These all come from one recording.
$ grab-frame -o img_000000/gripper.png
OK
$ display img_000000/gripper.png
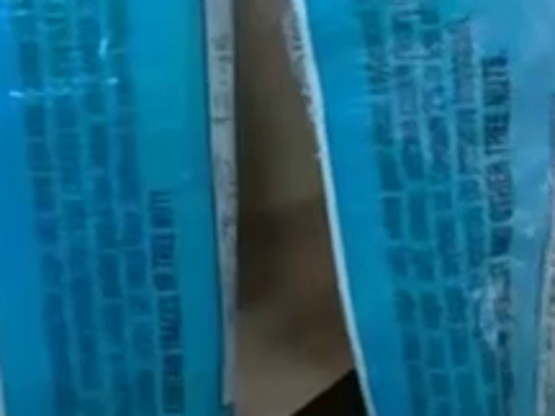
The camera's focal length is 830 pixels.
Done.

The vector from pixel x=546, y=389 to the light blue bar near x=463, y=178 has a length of 2.5 cm.
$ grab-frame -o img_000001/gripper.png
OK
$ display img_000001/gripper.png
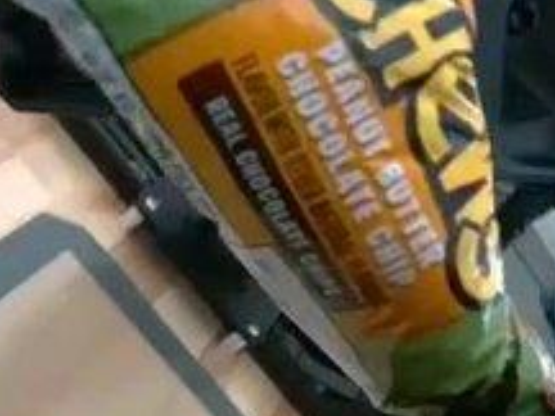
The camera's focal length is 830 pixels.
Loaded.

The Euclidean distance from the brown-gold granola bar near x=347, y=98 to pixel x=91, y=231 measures 49.5 cm.
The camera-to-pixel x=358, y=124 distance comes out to 6.8 cm.
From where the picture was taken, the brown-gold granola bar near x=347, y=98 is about 6.7 cm away.
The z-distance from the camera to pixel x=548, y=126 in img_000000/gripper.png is 7.4 cm.
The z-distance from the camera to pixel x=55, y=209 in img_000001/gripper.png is 53.0 cm.
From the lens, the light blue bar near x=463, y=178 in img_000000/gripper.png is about 7.5 cm away.
